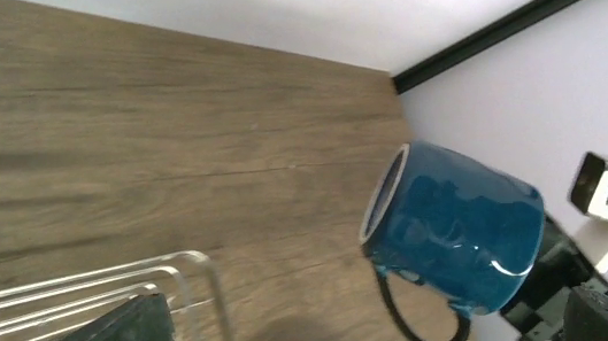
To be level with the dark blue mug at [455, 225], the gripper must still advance 0.14 m.
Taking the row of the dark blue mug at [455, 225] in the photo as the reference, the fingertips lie below it.
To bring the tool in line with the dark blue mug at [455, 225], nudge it right.
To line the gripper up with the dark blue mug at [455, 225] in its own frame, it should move 0.05 m to the right and 0.07 m down.
